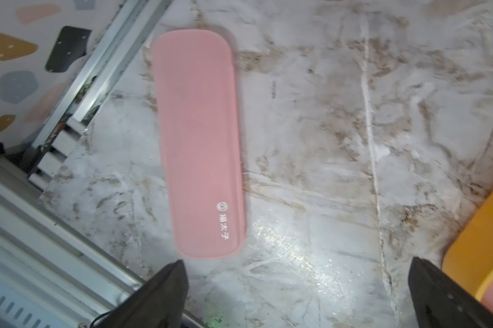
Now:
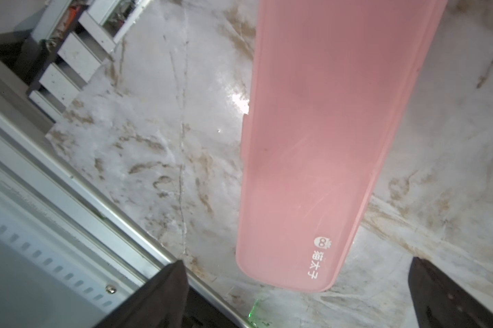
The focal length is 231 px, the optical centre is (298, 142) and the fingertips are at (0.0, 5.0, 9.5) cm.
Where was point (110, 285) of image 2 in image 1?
[82, 323]
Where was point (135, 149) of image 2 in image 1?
[100, 188]
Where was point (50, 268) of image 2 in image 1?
[29, 325]
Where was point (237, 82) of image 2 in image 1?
[157, 128]
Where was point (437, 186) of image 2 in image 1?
[282, 155]
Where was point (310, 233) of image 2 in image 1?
[213, 203]
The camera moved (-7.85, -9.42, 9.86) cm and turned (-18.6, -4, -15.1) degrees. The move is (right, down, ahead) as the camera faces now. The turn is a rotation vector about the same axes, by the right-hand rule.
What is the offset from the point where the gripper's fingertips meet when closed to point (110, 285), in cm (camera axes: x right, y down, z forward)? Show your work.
Match in image 1: (82, 323)
Lens distortion: small
Corrected for the turn = (82, 323) rotated by (18.6, 4, 15.1) degrees = (112, 172)
Shift in y = 172 - 285 = -113 px
Pixels from centre = 172 - 142 = 30 px
Depth = (focal length * move down - pixels from centre * move ahead) / shift = (231 * (-9.42) - 30 * 9.86) / (-113) = (-2176.02 - 295.8) / (-113) = -2471.82 / (-113) = 21.9 cm
Right of the camera ≈ -17.8 cm
Down from the camera ≈ 12.7 cm
From the fingertips = (right, down, depth) - fingertips = (-17.8, 12.7, 21.9) - (0.0, 5.0, 9.5) = (-17.8, 7.7, 12.4) cm
Between the fingers? no
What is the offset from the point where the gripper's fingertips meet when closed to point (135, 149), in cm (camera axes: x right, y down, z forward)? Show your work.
Match in image 1: (100, 188)
Lens distortion: small
Corrected for the turn = (100, 188) rotated by (18.6, 4, 15.1) degrees = (127, 63)
Shift in y = 63 - 149 = -86 px
Pixels from centre = 63 - 142 = -79 px
Depth = (focal length * move down - pixels from centre * move ahead) / shift = (231 * (-9.42) - (-79) * 9.86) / (-86) = (-2176.02 - (-778.94)) / (-86) = -1397.08 / (-86) = 16.2 cm
Right of the camera = (x - centre x) * depth / focal length = (135 - 298) * 16.2 / 231 = -11.4 cm
Down from the camera = (y - centre y) * depth / focal length = (149 - 142) * 16.2 / 231 = 0.5 cm
From the fingertips = (right, down, depth) - fingertips = (-11.4, 0.5, 16.2) - (0.0, 5.0, 9.5) = (-11.4, -4.5, 6.7) cm
Between the fingers? no
